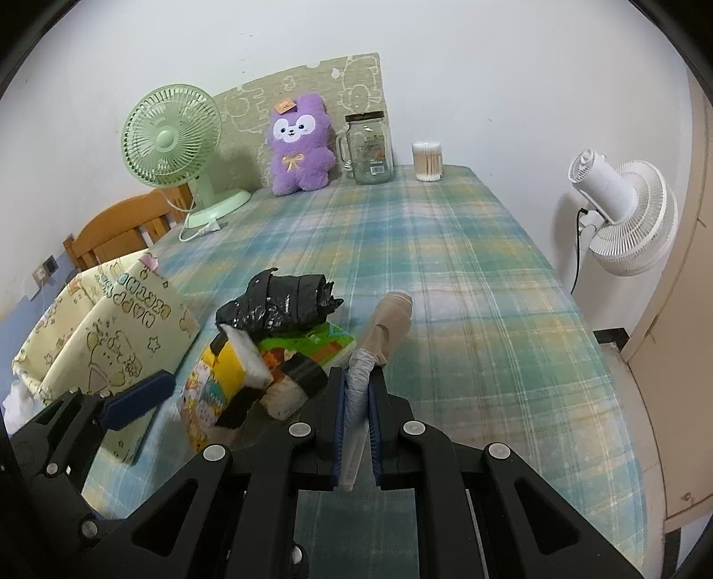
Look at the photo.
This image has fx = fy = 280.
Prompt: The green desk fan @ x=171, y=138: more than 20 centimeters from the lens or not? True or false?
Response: true

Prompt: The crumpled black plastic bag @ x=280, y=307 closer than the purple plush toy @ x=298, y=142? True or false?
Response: true

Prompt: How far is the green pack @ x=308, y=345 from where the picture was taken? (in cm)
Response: 17.1

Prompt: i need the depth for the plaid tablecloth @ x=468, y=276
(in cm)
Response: 23.5

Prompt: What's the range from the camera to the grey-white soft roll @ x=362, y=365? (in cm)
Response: 11.0

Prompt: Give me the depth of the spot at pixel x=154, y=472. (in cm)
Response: 13.1

